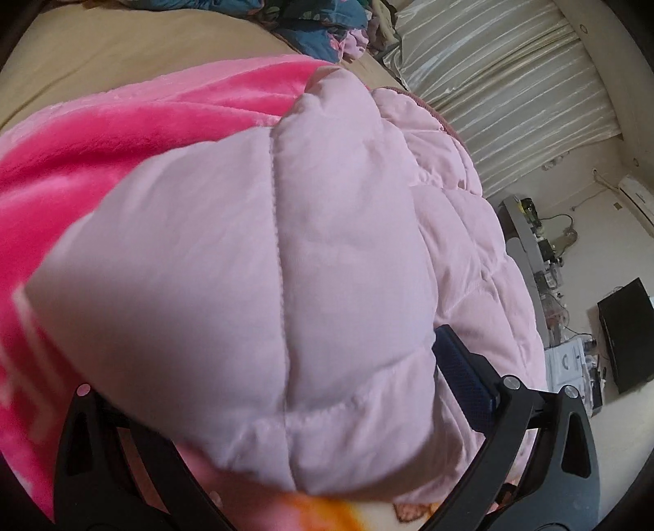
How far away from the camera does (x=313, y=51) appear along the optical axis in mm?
390

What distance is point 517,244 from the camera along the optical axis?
71.41 inches

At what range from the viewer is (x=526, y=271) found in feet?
5.183

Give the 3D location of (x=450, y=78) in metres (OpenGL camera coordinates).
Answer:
(1.151, 1.695, -1.673)

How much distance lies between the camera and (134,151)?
4.03 inches

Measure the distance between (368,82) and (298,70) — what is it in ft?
1.750

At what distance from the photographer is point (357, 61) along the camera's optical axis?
74.6cm

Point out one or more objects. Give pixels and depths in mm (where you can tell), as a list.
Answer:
- pale pink quilted garment (286,253)
- hot-pink fleece blanket (123,123)
- cluttered desk (536,245): 1633 mm
- black screen (626,327)

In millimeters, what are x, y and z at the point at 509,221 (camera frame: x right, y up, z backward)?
(1960, 415, -2157)

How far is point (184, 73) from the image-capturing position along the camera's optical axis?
17.2 centimetres

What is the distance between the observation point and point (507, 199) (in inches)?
89.98

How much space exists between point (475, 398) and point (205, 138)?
0.191 m

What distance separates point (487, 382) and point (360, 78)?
2.678 feet

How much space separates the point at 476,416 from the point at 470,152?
278.5 cm

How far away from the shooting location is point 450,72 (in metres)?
1.637
